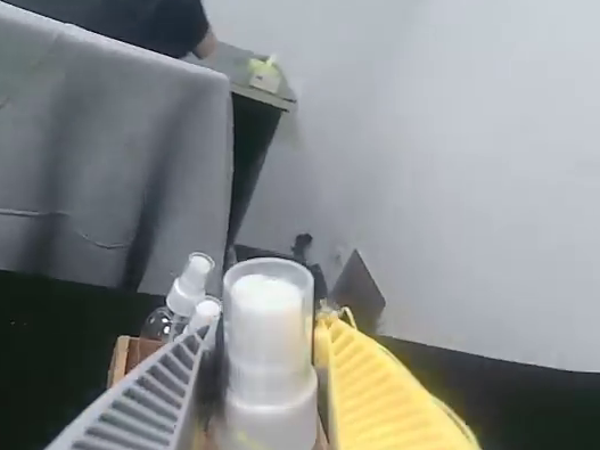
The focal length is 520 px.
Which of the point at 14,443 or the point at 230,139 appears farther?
the point at 230,139

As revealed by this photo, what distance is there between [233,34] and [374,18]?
1.603 feet

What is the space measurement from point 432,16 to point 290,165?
2.215 ft

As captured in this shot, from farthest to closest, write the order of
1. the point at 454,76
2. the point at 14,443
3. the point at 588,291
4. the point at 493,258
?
the point at 454,76
the point at 493,258
the point at 588,291
the point at 14,443

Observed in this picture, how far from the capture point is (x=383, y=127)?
146.6 centimetres

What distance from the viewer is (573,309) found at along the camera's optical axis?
84.5 centimetres

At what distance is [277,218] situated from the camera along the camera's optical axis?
6.135 feet

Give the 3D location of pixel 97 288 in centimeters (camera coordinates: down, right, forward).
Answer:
(6.3, -19.9, 50.5)

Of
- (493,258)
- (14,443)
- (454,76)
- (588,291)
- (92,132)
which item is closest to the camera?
(14,443)

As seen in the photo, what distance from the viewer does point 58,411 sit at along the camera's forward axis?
14.71 inches

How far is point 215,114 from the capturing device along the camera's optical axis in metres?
0.63

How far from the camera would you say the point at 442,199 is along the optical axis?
1.19m

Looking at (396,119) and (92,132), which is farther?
(396,119)

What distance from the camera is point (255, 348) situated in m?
0.12

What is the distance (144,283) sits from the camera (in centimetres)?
71.4

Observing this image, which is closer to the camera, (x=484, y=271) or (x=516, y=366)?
(x=516, y=366)

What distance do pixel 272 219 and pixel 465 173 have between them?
878 mm

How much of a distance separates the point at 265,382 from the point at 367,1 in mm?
1709

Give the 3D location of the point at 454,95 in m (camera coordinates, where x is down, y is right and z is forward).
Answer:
(-0.298, 0.356, 1.208)

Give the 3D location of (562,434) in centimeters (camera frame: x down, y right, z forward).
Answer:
(23.8, 29.8, 59.1)

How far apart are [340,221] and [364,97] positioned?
38.2 centimetres

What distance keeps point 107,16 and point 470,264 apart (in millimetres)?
808

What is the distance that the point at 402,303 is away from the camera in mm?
1266
